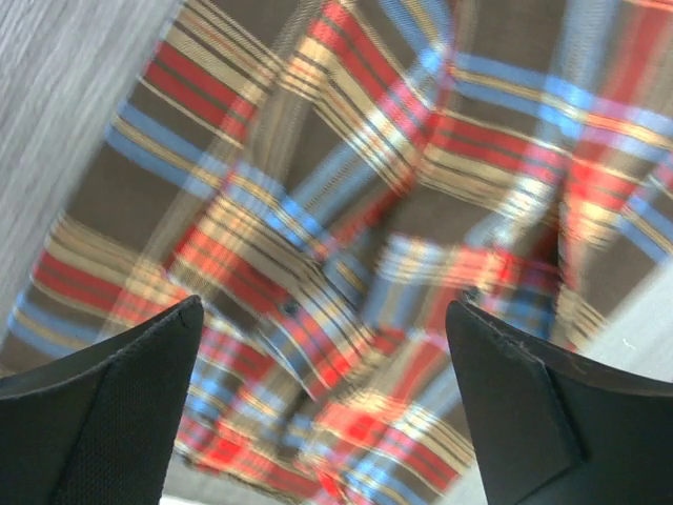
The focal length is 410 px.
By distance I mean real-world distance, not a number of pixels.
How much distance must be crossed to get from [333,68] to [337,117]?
0.021m

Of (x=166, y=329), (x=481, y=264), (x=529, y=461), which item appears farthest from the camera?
(x=481, y=264)

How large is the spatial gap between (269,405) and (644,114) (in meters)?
0.248

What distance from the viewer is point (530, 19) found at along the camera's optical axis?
18.3 cm

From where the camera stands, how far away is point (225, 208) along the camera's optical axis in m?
0.203

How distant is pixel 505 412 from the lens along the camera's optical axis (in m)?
0.102

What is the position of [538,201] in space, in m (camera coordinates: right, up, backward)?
(0.102, 0.027, -0.209)

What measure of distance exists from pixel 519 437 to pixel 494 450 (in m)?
0.017

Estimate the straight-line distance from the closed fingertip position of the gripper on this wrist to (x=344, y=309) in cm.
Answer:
7.4

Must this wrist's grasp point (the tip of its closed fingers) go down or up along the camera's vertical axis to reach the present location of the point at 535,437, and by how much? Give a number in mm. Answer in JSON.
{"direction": "down", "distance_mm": 20}

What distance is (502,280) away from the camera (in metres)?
0.230

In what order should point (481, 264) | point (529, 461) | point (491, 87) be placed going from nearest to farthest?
point (529, 461) → point (491, 87) → point (481, 264)

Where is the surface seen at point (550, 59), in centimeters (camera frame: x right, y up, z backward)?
(9.8, 8.9, -18.7)

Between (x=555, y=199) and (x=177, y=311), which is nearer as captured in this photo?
(x=177, y=311)

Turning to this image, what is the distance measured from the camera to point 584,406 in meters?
0.070

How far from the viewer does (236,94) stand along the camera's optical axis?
18.6 centimetres

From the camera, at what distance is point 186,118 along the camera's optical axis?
7.32 inches

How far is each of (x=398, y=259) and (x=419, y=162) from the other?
0.050 meters

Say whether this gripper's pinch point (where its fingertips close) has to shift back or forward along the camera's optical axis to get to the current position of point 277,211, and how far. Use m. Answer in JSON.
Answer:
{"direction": "forward", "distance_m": 0.057}

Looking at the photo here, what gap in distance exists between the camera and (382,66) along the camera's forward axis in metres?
0.190

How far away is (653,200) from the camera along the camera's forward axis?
0.222 meters

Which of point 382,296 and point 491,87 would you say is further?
point 382,296

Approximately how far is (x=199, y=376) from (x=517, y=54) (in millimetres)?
235

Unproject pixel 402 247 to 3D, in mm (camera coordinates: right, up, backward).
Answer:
(33, 4, -214)

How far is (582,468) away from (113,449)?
92mm

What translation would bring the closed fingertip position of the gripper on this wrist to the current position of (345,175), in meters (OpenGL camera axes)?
(0.007, 0.057, -0.054)
